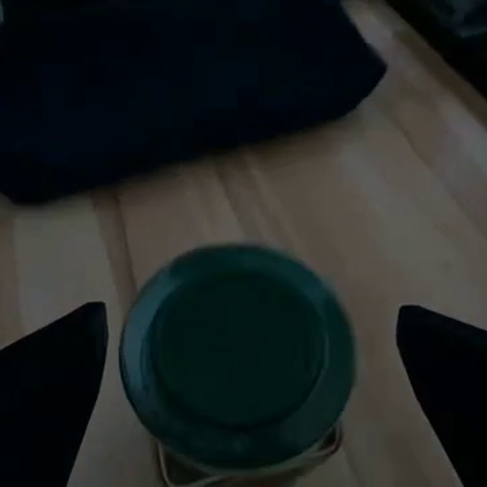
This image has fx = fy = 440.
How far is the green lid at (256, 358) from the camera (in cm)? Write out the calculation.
Actual size ≈ 4.5 cm
Edge pixels: (122, 379), (355, 343)
Apparent size = √((355 − 122)² + (379 − 343)²) = 236 px
Depth = focal length × actual size ÷ apparent size = 440 × 4.5 ÷ 236 = 8.4 cm
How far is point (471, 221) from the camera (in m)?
0.230
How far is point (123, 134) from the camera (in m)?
0.243
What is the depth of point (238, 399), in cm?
8.0
